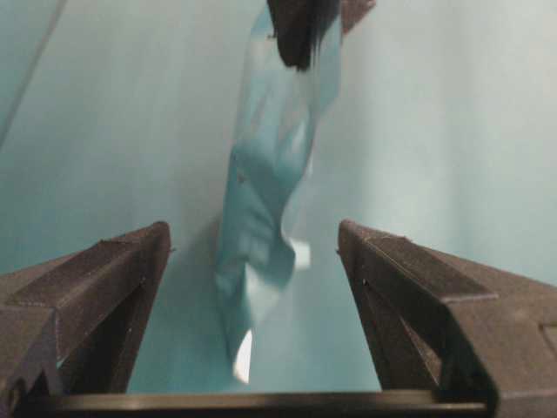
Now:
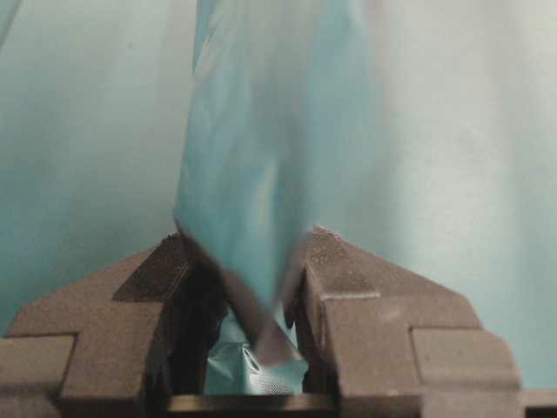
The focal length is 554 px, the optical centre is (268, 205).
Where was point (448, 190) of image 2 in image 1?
[410, 211]
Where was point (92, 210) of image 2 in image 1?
[155, 195]
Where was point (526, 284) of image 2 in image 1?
hidden
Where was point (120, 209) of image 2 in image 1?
[176, 197]
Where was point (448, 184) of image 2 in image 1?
[411, 207]
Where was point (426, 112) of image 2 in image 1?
[400, 156]
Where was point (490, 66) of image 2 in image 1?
[449, 129]
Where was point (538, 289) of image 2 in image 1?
hidden
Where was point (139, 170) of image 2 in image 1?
[190, 171]
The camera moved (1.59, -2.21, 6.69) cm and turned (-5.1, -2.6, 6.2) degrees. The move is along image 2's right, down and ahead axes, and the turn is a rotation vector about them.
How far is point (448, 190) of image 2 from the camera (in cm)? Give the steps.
In image 1: (410, 211)
Lens distortion: small
With the camera's turn undone = (410, 211) rotated by (5.1, 2.6, -6.2) degrees = (435, 144)
Disparity in y = 144 - 190 = -46 px
Pixels from centre = 144 - 205 = -61 px
Depth = (focal length * move down - pixels from centre * move ahead) / disparity = (554 * (-2.21) - (-61) * 6.69) / (-46) = (-1224.34 - (-408.09)) / (-46) = -816.25 / (-46) = 17.7 cm
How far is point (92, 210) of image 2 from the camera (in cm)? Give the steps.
In image 1: (155, 195)
Lens distortion: small
With the camera's turn undone = (155, 195) rotated by (5.1, 2.6, -6.2) degrees = (177, 157)
Disparity in x = 177 - 92 = 85 px
Pixels from centre = 177 - 268 = -91 px
Depth = (focal length * move right - pixels from centre * move ahead) / disparity = (554 * 1.59 - (-91) * 6.69) / 85 = (880.86 - (-608.79)) / 85 = 1489.65 / 85 = 17.5 cm
